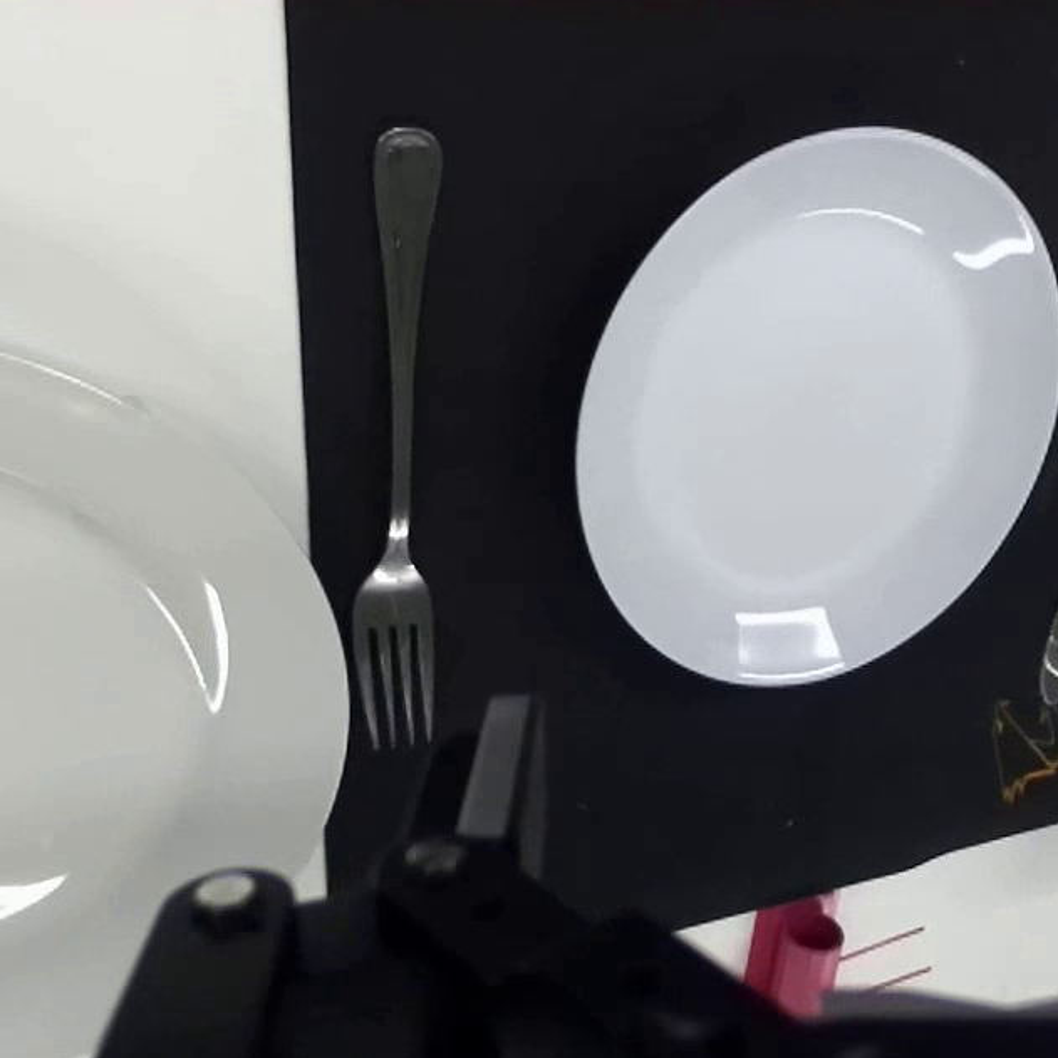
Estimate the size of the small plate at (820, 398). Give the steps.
Actual size: about 18.8 cm
Edges: (664, 655), (975, 157)
Size in pixels = sqrt((975 - 664)^2 + (655 - 157)^2) = 587 px
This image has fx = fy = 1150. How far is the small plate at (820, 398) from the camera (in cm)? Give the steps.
Distance = focal length * actual size / size in pixels = 1150 * 18.8 / 587 = 36.8 cm
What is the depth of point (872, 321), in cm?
38.8
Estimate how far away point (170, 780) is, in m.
0.350
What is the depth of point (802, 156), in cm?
34.0
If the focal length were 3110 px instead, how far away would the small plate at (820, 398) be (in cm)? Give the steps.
Distance = focal length * actual size / size in pixels = 3110 * 18.8 / 587 = 99.6 cm
